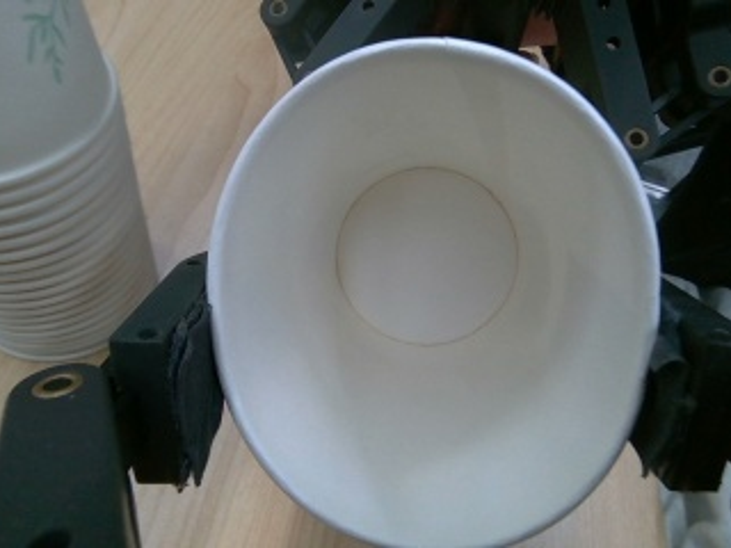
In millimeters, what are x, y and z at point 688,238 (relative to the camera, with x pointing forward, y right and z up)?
(370, 239, 26)

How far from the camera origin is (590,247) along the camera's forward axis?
0.086 meters

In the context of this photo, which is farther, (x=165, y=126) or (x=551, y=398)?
(x=165, y=126)

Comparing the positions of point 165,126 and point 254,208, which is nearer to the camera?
point 254,208

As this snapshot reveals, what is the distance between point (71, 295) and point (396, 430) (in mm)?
126

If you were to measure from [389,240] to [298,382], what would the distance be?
52 mm

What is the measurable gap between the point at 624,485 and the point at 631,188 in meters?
0.193

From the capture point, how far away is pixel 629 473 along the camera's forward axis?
22.0 cm

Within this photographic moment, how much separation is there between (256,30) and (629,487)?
0.345 metres

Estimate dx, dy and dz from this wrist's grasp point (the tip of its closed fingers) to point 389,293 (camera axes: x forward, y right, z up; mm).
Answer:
(25, -1, -3)

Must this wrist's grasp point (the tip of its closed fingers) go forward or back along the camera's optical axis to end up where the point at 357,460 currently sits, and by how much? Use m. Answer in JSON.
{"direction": "back", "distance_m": 0.025}

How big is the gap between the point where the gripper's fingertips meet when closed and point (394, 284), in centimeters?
2.4

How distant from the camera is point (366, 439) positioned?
92 mm

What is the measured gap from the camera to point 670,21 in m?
0.127

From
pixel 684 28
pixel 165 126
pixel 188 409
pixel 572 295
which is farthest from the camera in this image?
pixel 165 126

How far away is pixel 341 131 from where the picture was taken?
3.51 inches

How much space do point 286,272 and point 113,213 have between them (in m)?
0.087

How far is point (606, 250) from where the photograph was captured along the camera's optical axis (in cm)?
8.2

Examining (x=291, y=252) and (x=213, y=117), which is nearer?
(x=291, y=252)

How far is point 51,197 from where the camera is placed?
129 mm

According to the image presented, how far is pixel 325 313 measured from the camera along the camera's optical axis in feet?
0.388

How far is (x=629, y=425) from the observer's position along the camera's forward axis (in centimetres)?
7.6

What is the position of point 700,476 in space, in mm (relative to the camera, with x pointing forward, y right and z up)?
(75, 50, -31)

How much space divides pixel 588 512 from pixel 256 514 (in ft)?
0.444

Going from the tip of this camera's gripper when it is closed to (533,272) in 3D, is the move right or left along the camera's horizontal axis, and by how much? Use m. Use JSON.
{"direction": "right", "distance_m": 0.030}

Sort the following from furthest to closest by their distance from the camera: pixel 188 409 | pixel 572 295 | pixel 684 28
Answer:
pixel 684 28
pixel 572 295
pixel 188 409

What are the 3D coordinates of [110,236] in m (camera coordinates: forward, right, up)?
(0.159, -0.083, 0.012)
